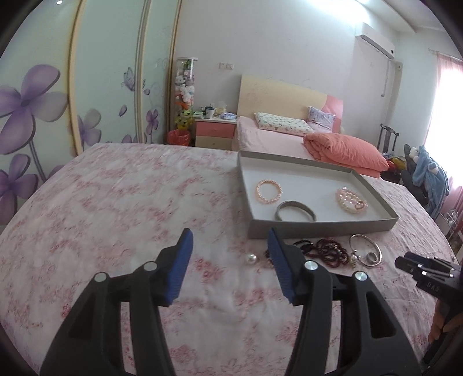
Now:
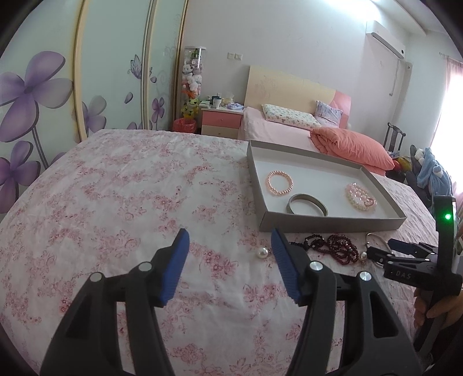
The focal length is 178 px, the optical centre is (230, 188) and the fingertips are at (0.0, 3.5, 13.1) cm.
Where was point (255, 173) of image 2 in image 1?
[243, 183]
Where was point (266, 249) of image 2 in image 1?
[254, 256]
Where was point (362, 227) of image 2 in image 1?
[352, 230]
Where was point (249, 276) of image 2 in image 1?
[238, 281]
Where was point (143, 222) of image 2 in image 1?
[138, 233]
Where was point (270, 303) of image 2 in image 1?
[259, 306]
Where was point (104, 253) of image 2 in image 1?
[102, 262]
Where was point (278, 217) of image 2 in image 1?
[266, 225]
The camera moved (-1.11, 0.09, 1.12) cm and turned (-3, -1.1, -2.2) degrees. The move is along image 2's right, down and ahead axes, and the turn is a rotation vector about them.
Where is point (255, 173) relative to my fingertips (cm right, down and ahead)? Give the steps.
Same point in image 1: (243, 183)
Lens distortion: small
Without the rotation = (243, 183) rotated by (3, 1.1, 2.2) degrees = (247, 174)
Disparity in x = 247 - 255 = -8 px, too small to triangulate
Estimated depth ≈ 25.7 cm
Right of the camera = (x - centre x) · depth / focal length = (255 - 230) · 25.7 / 178 = 3.6 cm
Down from the camera = (y - centre y) · depth / focal length = (173 - 188) · 25.7 / 178 = -2.2 cm
Offset = (right, down, depth) - fingertips = (3.6, -2.2, 25.7) - (0.0, 3.5, 13.1) = (3.6, -5.7, 12.6) cm
Between the fingers? no
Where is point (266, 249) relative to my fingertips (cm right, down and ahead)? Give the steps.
Same point in image 1: (254, 256)
Lens distortion: too large to triangulate
Estimated depth ≈ 18.3 cm
Right of the camera ≈ 3.9 cm
Down from the camera ≈ 6.7 cm
Offset = (right, down, depth) - fingertips = (3.9, 6.7, 18.3) - (0.0, 3.5, 13.1) = (3.9, 3.2, 5.2) cm
Between the fingers? no
